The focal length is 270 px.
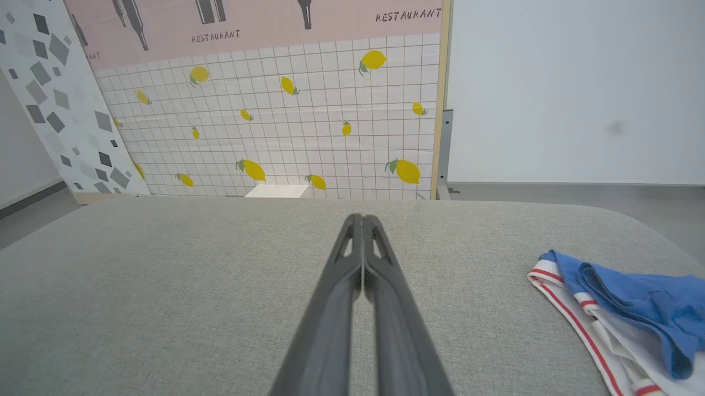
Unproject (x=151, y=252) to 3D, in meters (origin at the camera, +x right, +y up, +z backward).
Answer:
(-0.283, -0.079, -0.376)

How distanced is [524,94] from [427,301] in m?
0.970

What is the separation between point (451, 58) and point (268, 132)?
69.3 cm

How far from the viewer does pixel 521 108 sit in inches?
38.08

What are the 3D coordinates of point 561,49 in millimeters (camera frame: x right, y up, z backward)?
(675, 478, -857)

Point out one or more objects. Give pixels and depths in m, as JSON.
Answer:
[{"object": "garment", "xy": [628, 299], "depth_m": 0.212}]

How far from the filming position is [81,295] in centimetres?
31.4

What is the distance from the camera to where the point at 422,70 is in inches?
31.37

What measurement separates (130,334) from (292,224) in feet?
0.732

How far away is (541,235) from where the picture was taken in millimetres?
361

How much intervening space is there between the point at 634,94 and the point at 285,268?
124.4cm

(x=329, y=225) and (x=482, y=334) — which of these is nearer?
(x=482, y=334)

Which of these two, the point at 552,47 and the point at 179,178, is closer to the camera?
the point at 552,47

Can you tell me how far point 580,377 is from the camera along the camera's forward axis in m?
0.201

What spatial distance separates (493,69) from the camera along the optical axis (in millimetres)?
925

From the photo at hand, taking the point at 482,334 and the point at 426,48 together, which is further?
the point at 426,48

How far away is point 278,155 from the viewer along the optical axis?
1.026 meters

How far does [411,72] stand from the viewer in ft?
2.642
